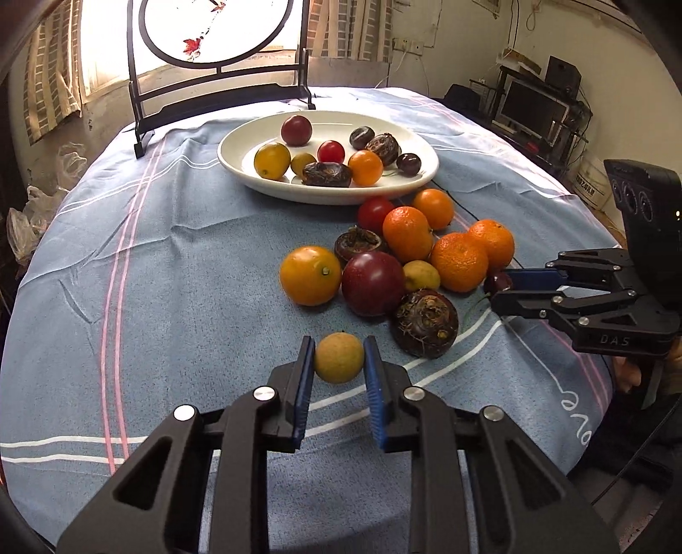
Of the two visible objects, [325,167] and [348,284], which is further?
[325,167]

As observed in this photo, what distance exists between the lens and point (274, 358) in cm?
14.1

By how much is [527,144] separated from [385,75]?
0.775 m

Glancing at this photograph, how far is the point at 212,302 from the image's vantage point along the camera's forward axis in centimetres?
15.9

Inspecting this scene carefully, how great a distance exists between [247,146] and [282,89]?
0.271m

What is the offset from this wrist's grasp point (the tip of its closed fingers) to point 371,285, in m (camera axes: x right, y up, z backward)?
(0.019, 0.032, -0.016)

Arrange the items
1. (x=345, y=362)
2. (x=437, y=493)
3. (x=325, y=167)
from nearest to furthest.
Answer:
(x=437, y=493), (x=345, y=362), (x=325, y=167)

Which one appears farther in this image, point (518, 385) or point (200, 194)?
point (200, 194)

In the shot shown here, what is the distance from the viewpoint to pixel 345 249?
0.591 feet

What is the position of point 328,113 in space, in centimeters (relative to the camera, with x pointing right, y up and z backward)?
(-1.5, 26.2, -35.2)

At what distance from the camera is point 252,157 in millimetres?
278

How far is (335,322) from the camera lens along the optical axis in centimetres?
16.0

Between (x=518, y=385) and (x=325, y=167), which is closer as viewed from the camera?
(x=518, y=385)

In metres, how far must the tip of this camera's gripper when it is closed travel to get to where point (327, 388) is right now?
0.025

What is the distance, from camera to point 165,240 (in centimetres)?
19.3

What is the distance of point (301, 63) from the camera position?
1.304ft

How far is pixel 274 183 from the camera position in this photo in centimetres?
19.7

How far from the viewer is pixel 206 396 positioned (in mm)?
121

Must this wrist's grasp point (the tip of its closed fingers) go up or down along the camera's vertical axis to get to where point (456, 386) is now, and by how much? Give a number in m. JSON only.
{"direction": "down", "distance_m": 0.028}

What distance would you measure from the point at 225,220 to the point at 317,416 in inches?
6.92

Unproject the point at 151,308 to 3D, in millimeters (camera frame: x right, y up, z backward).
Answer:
(-133, -20, -152)

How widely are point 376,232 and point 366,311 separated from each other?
7.7 cm

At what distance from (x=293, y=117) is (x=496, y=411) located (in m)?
0.355

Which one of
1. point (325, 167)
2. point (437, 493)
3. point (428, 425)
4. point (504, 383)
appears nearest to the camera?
point (437, 493)

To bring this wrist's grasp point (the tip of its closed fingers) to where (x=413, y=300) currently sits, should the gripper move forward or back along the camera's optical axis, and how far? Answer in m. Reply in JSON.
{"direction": "forward", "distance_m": 0.023}

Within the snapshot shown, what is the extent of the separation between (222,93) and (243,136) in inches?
9.05

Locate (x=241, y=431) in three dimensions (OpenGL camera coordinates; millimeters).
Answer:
(-27, -42, -60)
